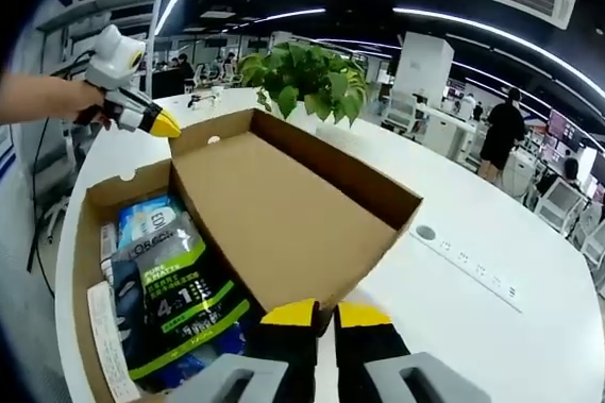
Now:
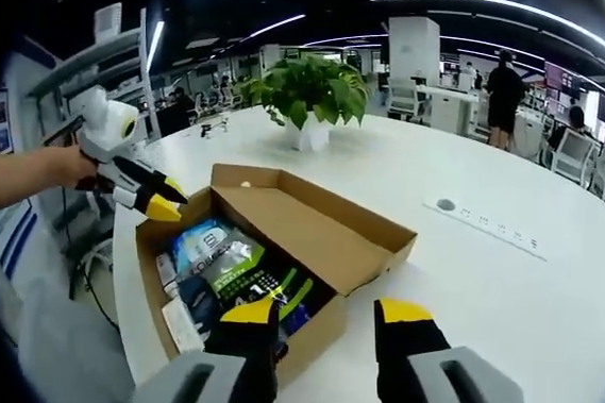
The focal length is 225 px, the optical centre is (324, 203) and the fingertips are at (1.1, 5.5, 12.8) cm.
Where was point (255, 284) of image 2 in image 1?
[185, 288]
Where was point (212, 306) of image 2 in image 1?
[136, 302]
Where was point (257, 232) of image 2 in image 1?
[200, 223]
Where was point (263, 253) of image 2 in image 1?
[203, 251]
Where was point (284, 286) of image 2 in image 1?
[216, 300]
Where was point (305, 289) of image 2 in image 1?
[240, 311]
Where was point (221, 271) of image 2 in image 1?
[155, 262]
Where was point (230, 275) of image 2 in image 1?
[162, 269]
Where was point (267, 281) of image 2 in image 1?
[199, 287]
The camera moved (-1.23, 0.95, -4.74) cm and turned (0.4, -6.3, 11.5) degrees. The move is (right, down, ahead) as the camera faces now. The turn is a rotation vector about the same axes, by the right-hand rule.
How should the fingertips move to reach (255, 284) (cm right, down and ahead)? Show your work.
In image 1: (185, 288)
Lens distortion: too large to triangulate
Depth ~ 20.5 cm
Right of the camera ~ -6.9 cm
Down from the camera ~ 8.1 cm
From the fingertips = (right, down, depth) - fingertips = (-6.9, 8.1, 20.5) - (1.1, 5.5, 12.8) = (-8.0, 2.6, 7.7) cm
If I closed now, would that point be between the fingertips? no
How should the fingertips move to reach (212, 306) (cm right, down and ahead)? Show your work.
In image 1: (136, 302)
Lens distortion: too large to triangulate
Depth ~ 18.9 cm
Right of the camera ~ -11.4 cm
Down from the camera ~ 10.5 cm
From the fingertips = (right, down, depth) - fingertips = (-11.4, 10.5, 18.9) - (1.1, 5.5, 12.8) = (-12.5, 5.0, 6.1) cm
If I closed now, would that point be between the fingertips? no
